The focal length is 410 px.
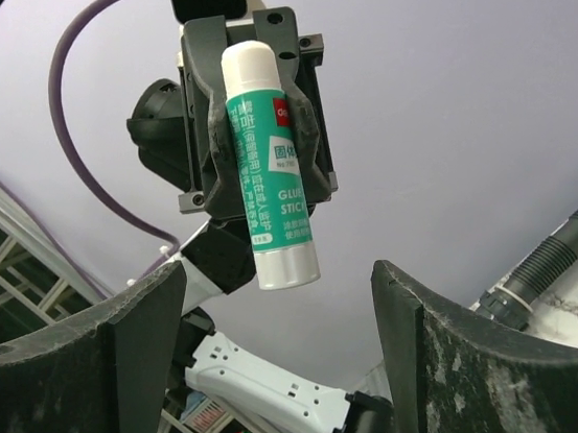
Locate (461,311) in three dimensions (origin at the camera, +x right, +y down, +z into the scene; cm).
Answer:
(4.0, 2.2, 9.4)

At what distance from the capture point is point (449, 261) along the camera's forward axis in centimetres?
72.3

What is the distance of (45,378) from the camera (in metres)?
0.068

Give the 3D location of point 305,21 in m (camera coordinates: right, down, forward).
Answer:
(0.027, -0.314, 0.656)

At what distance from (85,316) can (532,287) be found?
0.590 metres

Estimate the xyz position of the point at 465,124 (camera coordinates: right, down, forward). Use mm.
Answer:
(293, -153, 675)

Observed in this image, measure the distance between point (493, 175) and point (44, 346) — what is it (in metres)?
0.734

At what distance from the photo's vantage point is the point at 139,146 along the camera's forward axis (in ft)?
0.998

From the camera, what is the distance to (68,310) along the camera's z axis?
7.824 feet

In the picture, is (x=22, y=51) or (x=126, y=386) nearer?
(x=126, y=386)

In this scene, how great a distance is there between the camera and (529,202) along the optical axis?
69.4 cm

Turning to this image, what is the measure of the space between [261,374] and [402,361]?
0.412 meters

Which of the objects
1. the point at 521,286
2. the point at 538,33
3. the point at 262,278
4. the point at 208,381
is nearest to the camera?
the point at 262,278

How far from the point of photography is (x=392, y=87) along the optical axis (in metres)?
0.669

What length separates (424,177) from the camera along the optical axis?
696 mm

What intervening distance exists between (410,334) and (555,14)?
29.31 inches

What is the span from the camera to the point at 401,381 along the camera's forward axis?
113 millimetres

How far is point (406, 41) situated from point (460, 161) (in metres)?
0.217

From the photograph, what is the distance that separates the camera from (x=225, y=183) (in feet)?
0.480

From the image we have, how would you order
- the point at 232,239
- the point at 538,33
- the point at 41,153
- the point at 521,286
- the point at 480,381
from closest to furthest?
the point at 480,381, the point at 232,239, the point at 521,286, the point at 538,33, the point at 41,153

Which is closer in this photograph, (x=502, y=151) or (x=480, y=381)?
(x=480, y=381)

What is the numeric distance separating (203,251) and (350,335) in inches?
19.85

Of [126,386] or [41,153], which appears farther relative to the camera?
[41,153]
